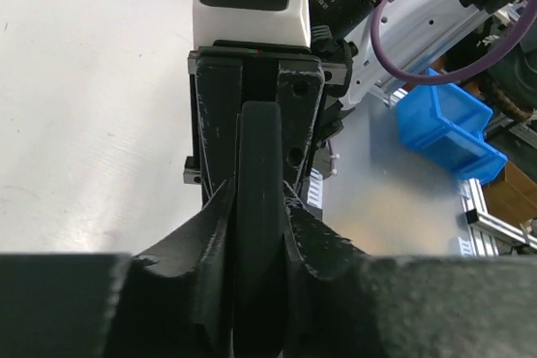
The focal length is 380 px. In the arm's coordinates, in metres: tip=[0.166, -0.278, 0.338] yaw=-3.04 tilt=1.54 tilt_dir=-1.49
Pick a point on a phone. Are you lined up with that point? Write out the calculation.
Phone: pixel (259, 148)
Spot straight below the gripper: (91, 333)
Error right in the image: about -0.020 m (as if seen from straight overhead; perspective puts the point's pixel right of the landing spot)
Error up in the image: about -0.011 m (as if seen from straight overhead; perspective puts the point's pixel above the landing spot)
Image right, in the arm's axes = (cos(yaw), sin(yaw)) = (cos(-3.04), sin(-3.04)) = (-0.995, -0.101)
Image up, in the arm's axes = (-sin(yaw), cos(yaw)) = (0.101, -0.995)
Move = error right * image right + error up * image up = -0.020 * (-0.995, -0.101) + (-0.011) * (0.101, -0.995) = (0.019, 0.013) m
Target = tip + move = (0.166, -0.278) + (0.019, 0.013) = (0.185, -0.265) m
Length of the move = sqrt(0.019^2 + 0.013^2) = 0.023 m
Lined up (within 0.02 m)? 0.023 >= 0.02, so no
